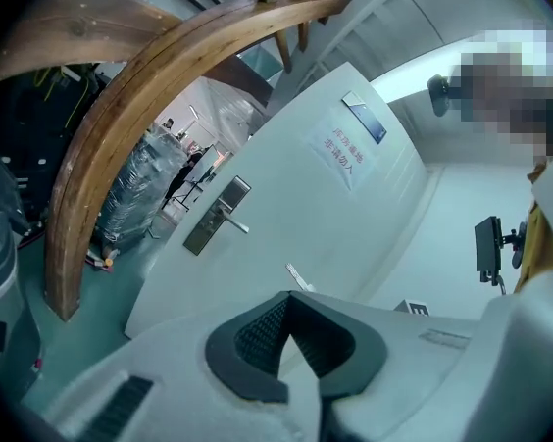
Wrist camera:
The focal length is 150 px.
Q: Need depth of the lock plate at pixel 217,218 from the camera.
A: 513 mm
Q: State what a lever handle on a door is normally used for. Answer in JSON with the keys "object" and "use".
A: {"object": "door handle", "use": "unlatching the door and pulling or pushing it open or closed"}
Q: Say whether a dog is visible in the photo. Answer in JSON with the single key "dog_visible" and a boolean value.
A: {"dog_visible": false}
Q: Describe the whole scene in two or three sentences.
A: A tilted wide-angle view shows a pale door with a lever handle and a sign with red writing, beside a curved wooden beam. Past the beam are a green floor and something bulky wrapped in clear plastic, with a bright room further back. A dark gripper is at the bottom, and a partly visible person with a blurred face is at the right.
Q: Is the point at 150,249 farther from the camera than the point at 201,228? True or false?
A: True
